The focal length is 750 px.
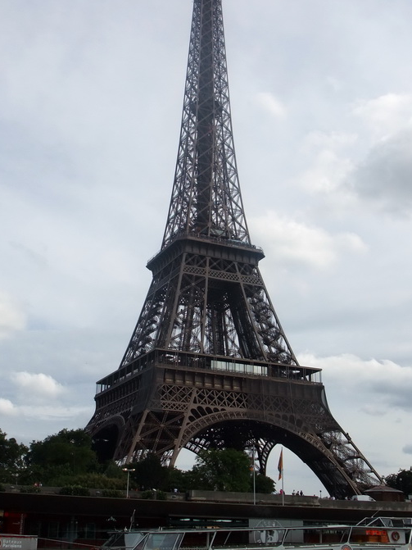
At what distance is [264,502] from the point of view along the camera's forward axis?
5865 cm

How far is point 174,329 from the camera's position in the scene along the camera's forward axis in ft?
249

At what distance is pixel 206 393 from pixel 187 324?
9.48 m

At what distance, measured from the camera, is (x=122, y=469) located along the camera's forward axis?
201ft

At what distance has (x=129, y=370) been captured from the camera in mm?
77537

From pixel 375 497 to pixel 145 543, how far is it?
3397 cm

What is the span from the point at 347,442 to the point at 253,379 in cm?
1057

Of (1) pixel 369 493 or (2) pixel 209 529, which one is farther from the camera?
(1) pixel 369 493

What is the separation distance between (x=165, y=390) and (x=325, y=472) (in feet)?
57.1

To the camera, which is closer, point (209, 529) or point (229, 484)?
point (209, 529)

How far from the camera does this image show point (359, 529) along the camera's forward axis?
140ft

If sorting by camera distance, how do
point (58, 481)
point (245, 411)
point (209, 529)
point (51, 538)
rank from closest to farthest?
1. point (209, 529)
2. point (51, 538)
3. point (58, 481)
4. point (245, 411)

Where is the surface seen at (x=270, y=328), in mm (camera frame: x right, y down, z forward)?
(6760, 5645, 78928)

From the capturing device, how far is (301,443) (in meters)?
71.4

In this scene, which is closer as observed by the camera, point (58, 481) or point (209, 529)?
point (209, 529)

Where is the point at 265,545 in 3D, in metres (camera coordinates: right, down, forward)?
(3.14, 14.28, 39.83)

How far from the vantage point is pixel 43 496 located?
46694 millimetres

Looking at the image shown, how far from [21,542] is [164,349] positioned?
1219 inches

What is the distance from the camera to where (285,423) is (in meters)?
69.6

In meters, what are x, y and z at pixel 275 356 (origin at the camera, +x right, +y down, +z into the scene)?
(7.09, 8.43, 76.96)

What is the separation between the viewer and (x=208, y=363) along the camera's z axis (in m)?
73.2

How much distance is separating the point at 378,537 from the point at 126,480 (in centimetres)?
2183

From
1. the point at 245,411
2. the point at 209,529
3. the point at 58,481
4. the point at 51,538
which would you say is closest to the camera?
the point at 209,529
